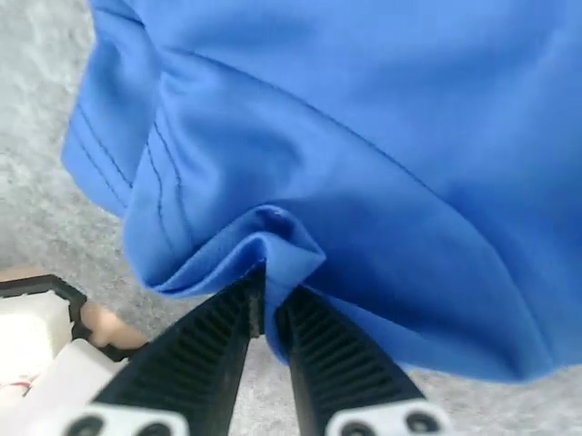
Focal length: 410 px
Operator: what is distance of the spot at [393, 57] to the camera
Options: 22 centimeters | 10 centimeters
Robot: 10 centimeters
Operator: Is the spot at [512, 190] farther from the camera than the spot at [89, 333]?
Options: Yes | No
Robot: No
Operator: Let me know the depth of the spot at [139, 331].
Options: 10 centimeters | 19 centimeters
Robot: 19 centimeters
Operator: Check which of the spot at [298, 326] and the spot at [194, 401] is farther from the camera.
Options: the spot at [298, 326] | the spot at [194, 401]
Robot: the spot at [298, 326]
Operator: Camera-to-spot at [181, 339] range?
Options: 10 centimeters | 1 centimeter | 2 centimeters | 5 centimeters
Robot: 10 centimeters
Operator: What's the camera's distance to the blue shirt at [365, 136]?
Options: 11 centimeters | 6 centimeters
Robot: 11 centimeters
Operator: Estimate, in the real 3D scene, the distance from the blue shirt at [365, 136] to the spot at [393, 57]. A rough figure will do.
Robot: 2 centimeters
